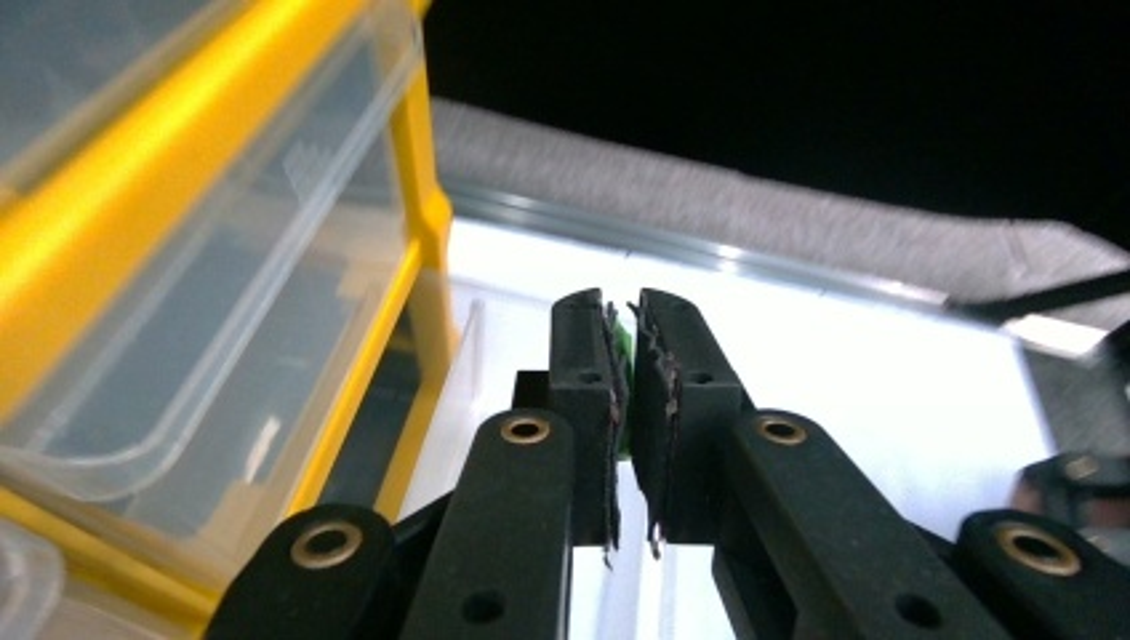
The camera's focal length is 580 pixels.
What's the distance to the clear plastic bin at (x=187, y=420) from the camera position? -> 3.0 inches
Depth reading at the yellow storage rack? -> 2.7 inches
